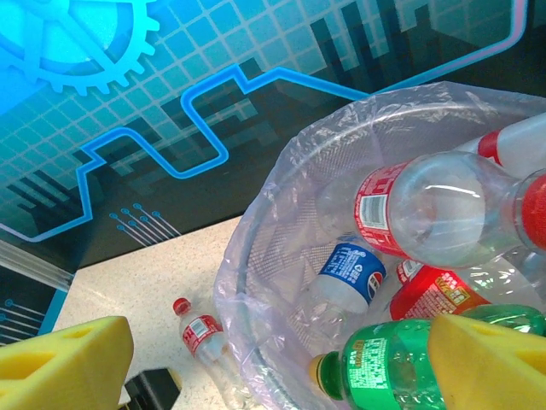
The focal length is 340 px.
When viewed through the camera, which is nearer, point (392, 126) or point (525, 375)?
point (525, 375)

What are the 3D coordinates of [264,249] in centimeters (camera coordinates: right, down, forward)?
(-0.9, 3.7, 29.6)

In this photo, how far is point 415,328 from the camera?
0.19 meters

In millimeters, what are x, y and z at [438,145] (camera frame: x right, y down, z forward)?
(147, -56, 298)

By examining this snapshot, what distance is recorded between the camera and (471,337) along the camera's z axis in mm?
74

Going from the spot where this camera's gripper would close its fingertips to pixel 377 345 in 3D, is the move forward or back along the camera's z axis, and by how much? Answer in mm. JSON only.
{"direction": "forward", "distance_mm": 101}

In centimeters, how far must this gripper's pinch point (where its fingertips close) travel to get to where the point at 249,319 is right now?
15.3

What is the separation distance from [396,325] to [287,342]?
78 millimetres

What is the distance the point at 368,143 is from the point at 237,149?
0.33m

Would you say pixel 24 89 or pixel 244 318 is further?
pixel 24 89

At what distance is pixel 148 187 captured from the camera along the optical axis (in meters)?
0.68

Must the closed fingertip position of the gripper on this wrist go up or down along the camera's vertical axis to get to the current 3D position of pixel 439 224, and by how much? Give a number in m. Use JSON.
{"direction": "up", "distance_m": 0.026}

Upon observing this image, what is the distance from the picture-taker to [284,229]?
0.31 metres

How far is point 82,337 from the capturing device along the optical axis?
2.97 inches

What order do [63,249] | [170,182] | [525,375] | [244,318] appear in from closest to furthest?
1. [525,375]
2. [244,318]
3. [170,182]
4. [63,249]

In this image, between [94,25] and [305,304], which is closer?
[305,304]

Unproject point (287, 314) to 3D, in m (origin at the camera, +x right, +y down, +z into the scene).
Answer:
(0.011, 0.091, 0.285)

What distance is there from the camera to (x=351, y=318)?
30.3cm

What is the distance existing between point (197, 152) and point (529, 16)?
523 mm

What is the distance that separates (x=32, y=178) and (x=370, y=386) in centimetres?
73.6

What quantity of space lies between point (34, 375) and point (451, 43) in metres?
0.55

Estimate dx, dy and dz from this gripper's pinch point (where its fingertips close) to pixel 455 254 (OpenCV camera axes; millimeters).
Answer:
(93, -10, 80)

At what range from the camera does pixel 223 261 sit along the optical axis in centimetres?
27.1

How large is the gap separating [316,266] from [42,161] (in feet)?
1.89

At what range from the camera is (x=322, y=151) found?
0.31 metres

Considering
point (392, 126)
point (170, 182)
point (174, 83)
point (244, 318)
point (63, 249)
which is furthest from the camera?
point (63, 249)

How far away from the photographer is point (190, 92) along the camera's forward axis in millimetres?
518
